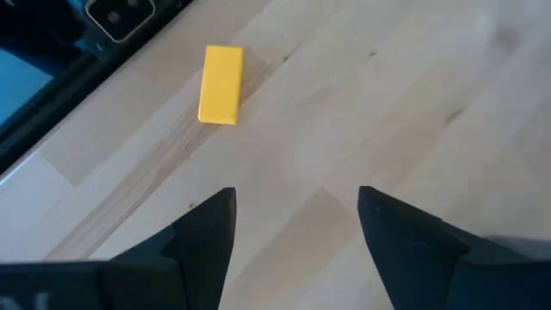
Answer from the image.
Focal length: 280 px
hand move to the yellow block: left by 5.5 cm, up by 3.9 cm, forward by 13.9 cm
